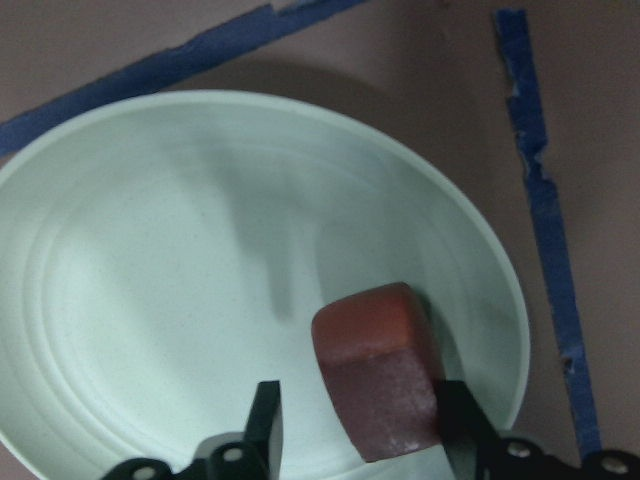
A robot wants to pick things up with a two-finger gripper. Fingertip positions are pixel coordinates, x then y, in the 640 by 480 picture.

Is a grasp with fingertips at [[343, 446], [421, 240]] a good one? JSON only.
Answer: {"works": true}

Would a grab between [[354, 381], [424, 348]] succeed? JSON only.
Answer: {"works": false, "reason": "too_narrow"}

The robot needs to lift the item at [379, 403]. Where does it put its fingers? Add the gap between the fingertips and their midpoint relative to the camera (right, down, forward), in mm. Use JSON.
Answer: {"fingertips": [[302, 372], [463, 330]], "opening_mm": 59, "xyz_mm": [21, 39, 165]}

